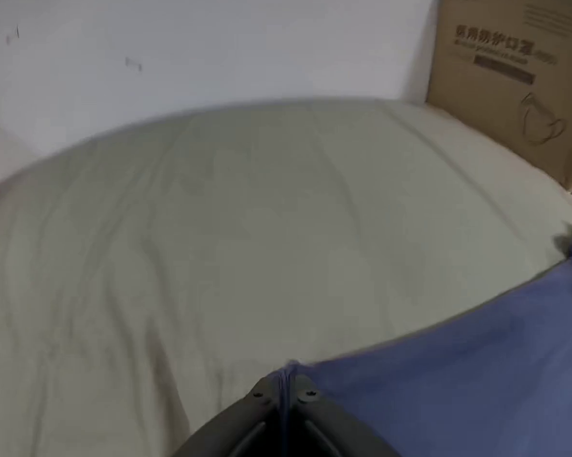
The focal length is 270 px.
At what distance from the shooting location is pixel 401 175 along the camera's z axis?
35.6 cm

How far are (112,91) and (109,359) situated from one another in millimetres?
719

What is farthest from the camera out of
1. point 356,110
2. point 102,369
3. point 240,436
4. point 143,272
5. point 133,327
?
point 356,110

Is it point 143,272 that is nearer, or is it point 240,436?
point 240,436

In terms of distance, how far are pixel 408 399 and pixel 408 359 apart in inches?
1.10

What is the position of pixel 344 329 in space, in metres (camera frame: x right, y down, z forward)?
(0.040, 0.068, 0.175)

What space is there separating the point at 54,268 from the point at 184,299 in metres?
0.165

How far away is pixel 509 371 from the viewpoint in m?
0.133

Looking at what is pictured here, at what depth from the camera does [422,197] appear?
0.311 meters

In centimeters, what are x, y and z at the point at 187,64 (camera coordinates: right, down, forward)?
(-25.1, -43.9, 61.7)

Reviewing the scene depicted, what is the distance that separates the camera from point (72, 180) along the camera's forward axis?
37.8cm

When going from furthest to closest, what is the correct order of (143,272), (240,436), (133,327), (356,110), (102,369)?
(356,110) > (143,272) > (133,327) > (102,369) > (240,436)

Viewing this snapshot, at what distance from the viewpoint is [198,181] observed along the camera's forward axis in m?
0.332

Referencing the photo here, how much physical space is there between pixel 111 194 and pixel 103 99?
478mm

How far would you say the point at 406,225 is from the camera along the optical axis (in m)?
0.265

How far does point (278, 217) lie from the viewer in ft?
0.894

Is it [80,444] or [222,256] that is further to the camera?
[222,256]

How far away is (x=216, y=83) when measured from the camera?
0.674 m

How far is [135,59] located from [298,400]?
2.616 feet

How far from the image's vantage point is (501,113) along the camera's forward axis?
1.868 feet

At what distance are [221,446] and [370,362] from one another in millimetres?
127

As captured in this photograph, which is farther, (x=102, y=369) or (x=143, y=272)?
(x=143, y=272)

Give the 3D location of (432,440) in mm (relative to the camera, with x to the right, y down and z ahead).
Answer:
(87, 119, 111)
